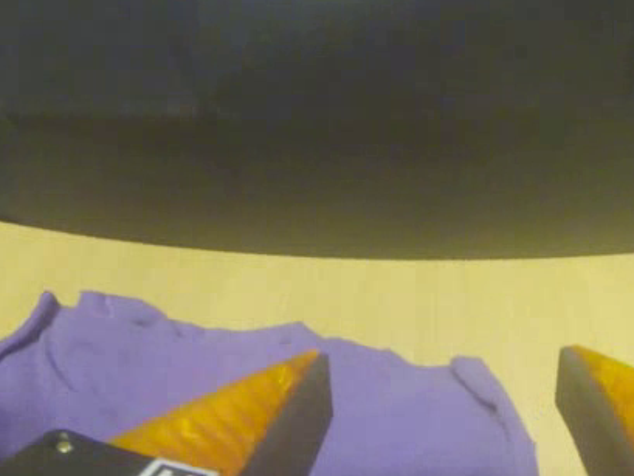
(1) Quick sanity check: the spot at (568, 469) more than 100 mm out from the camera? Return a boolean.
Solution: true
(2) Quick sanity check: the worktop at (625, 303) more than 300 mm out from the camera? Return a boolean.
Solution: true
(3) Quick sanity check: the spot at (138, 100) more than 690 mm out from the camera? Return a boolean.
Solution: false
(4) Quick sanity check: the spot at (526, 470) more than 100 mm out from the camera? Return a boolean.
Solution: true
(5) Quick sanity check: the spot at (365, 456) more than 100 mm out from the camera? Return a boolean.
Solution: true
